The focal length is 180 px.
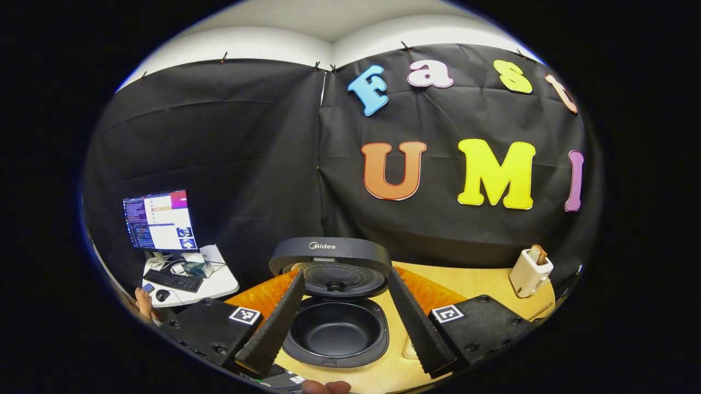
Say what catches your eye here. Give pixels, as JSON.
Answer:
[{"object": "toaster", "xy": [530, 271]}, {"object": "monitor", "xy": [160, 220]}, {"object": "rice cooker", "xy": [334, 350]}]

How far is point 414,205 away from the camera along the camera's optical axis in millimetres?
694

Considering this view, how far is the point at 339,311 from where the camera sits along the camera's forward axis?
322 mm

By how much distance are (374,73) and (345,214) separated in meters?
0.938

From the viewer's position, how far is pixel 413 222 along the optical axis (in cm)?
68.8

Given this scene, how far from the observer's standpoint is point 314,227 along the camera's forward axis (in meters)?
1.044

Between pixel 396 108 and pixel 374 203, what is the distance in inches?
21.55

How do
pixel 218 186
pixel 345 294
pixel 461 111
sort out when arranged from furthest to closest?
pixel 218 186
pixel 461 111
pixel 345 294

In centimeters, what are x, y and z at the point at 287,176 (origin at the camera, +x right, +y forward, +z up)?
(-34.2, 92.2, 13.8)

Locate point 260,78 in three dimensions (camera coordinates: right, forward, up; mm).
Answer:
(-493, 651, 763)

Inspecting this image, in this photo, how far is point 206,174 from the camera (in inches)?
24.74

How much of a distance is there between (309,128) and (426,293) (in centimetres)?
107.4

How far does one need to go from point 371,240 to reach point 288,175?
601 mm

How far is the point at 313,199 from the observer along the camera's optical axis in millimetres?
1035

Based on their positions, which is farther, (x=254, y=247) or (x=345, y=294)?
(x=254, y=247)

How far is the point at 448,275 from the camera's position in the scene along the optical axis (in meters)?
0.547

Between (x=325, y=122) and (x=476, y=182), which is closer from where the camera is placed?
(x=476, y=182)

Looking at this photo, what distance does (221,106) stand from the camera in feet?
1.857
